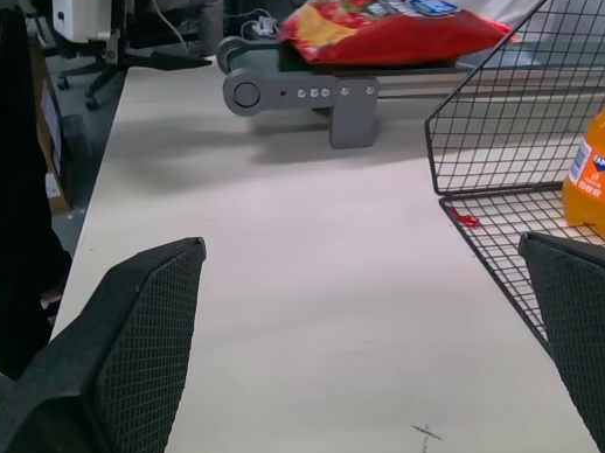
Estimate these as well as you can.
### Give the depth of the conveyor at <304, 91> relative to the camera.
Maybe 41.0 centimetres.

